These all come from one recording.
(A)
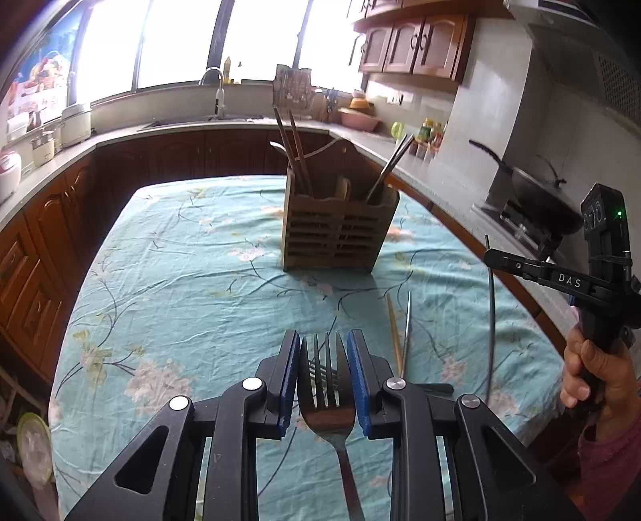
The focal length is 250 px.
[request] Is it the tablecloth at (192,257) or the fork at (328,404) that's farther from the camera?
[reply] tablecloth
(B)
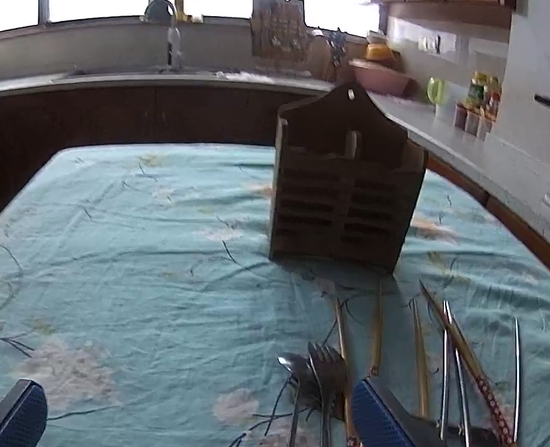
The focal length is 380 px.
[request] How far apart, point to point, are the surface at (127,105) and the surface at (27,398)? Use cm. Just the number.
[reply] 132.0
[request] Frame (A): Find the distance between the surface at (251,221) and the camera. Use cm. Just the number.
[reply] 45.7
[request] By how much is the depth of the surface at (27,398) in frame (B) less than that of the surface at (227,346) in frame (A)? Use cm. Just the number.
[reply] 17.5
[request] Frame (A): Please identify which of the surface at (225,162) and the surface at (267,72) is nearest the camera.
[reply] surface at (225,162)
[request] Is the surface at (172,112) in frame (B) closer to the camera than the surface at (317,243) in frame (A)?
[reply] No
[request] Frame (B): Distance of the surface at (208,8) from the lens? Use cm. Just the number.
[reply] 173.4
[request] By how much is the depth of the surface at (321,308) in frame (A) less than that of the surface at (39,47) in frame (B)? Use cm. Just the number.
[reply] 120.2
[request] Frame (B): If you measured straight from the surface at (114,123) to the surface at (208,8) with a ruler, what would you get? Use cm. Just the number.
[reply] 90.4
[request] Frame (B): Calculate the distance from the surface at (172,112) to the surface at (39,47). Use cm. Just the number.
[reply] 94.4
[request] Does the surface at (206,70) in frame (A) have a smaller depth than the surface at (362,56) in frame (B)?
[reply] Yes
